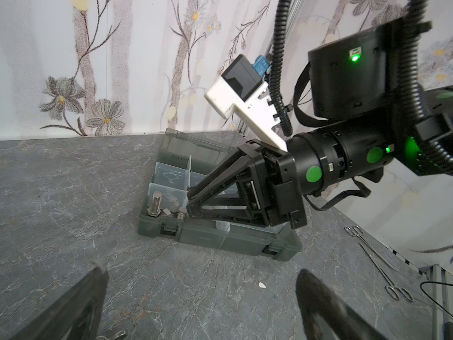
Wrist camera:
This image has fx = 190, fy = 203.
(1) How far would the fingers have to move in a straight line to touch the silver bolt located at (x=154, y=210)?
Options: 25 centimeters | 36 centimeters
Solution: 25 centimeters
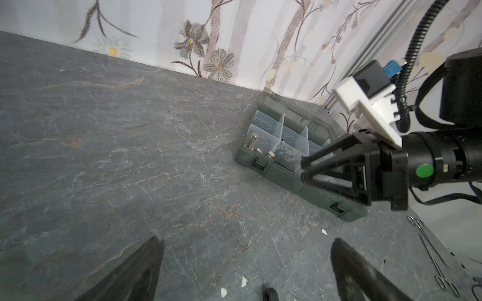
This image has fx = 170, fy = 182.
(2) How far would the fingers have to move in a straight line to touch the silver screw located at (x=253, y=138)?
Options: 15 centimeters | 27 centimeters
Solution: 27 centimeters
